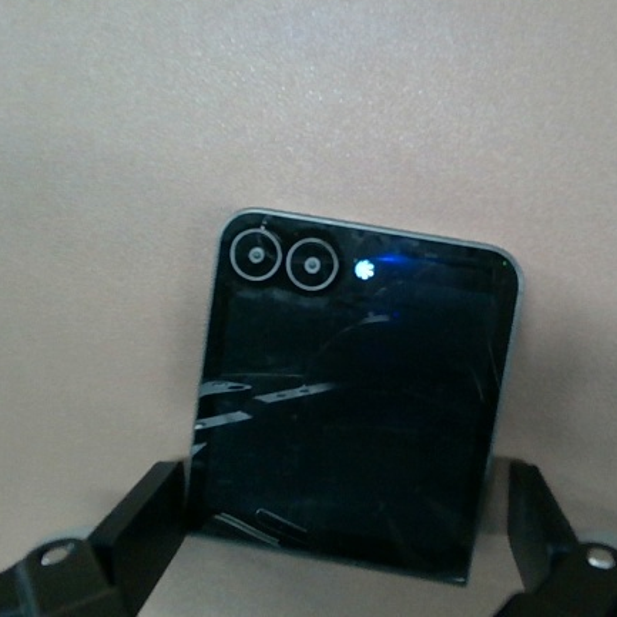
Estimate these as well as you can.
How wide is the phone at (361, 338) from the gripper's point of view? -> 7.3 centimeters, roughly.
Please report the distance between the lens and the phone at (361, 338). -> Around 13.5 centimeters.
